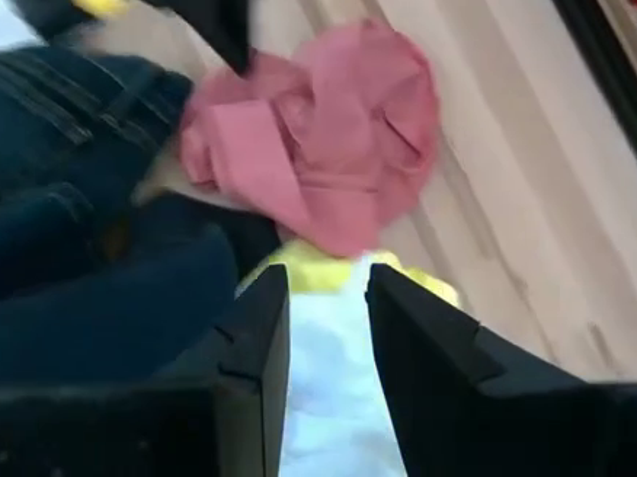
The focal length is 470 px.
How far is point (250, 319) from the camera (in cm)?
7.7
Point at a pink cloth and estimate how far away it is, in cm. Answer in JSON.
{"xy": [310, 134], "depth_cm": 36.4}
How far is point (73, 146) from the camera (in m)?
0.320
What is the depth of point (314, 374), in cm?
26.0
